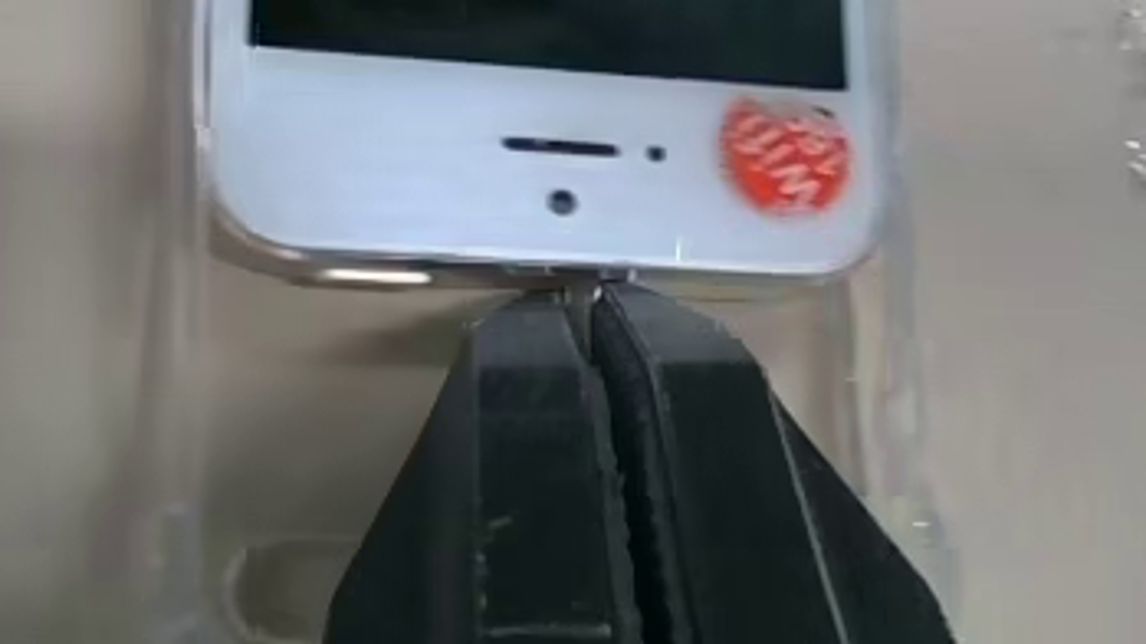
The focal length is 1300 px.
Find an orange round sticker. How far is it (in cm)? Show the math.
Pixel: (783, 152)
Edge pixels: (725, 153), (849, 166)
Size in the image = √((849 − 725)² + (166 − 153)²) = 125 px
Physical size ≈ 1.0 cm
Depth = focal length × physical size ÷ size in the image = 1300 × 1.0 ÷ 125 = 10.4 cm
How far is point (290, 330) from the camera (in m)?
0.101
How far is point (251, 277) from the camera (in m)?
0.102
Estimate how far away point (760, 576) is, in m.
0.066
